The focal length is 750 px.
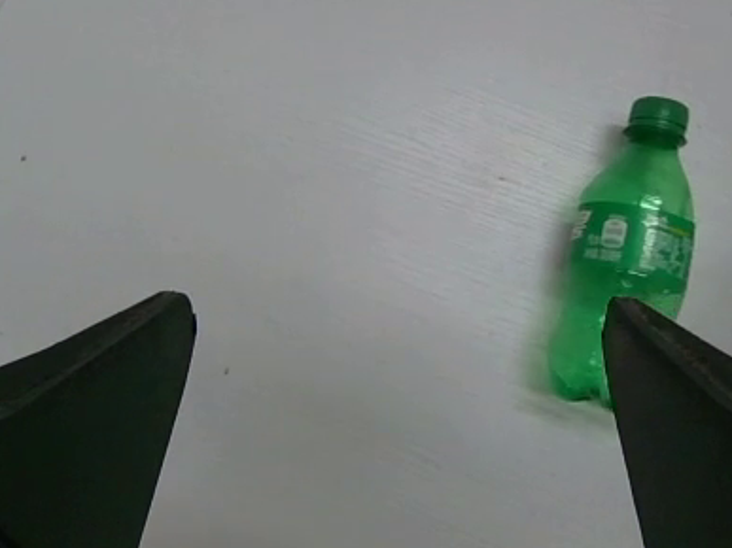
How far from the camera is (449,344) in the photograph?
398 millimetres

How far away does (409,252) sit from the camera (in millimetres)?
403

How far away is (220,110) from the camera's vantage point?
0.42 m

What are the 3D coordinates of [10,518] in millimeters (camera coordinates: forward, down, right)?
(92, 29, -42)

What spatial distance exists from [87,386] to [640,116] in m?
0.32

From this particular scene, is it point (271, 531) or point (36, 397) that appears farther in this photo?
point (271, 531)

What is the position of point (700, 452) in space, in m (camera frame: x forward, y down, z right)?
(0.096, 0.024, 0.044)

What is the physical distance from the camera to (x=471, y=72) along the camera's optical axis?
1.342 feet

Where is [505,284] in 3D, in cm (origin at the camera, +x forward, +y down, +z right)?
(39.8, 0.5, 7.6)

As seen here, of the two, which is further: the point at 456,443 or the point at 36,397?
the point at 456,443

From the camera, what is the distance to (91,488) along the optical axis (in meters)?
0.11

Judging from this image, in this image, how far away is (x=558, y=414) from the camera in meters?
0.39

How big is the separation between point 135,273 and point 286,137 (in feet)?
0.36

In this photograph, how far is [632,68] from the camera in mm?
404

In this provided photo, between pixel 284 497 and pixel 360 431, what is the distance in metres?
0.05

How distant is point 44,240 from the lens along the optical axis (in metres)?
0.41

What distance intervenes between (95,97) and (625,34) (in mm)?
301

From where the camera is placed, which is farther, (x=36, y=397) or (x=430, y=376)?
(x=430, y=376)

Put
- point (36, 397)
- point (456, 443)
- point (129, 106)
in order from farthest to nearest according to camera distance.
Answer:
point (129, 106)
point (456, 443)
point (36, 397)

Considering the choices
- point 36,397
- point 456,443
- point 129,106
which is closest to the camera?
point 36,397

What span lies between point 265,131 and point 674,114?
0.712ft

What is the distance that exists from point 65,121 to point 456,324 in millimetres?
244

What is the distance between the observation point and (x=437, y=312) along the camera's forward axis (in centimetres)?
40.0
